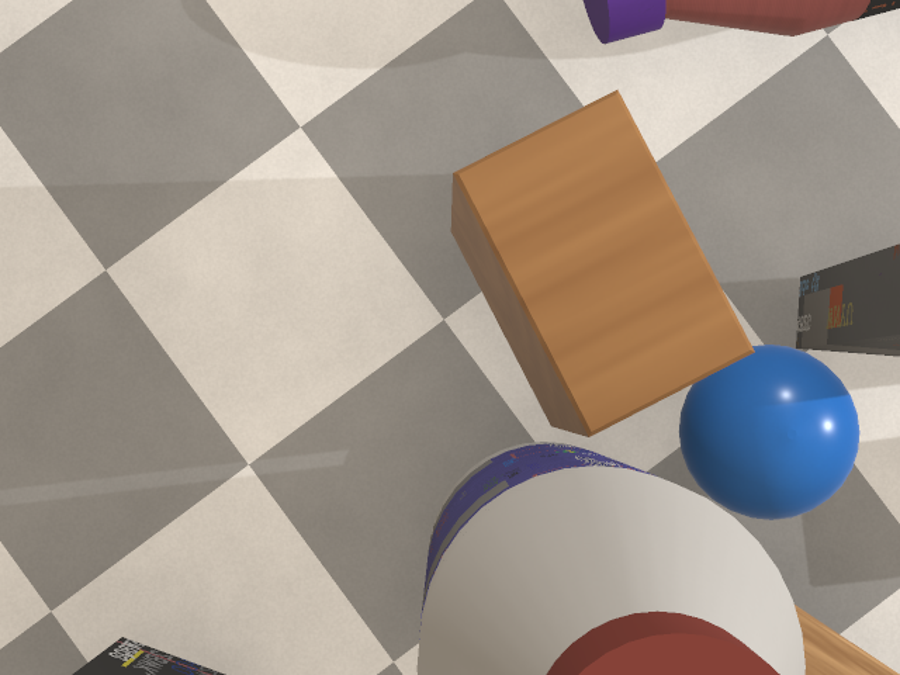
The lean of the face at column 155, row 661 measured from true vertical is 0°.
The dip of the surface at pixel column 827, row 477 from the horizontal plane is 43°.
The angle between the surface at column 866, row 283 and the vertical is 0°.
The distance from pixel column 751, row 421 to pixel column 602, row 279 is 63 mm.
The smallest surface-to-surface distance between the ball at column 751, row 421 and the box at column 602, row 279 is 4 mm.
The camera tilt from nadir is 3°.
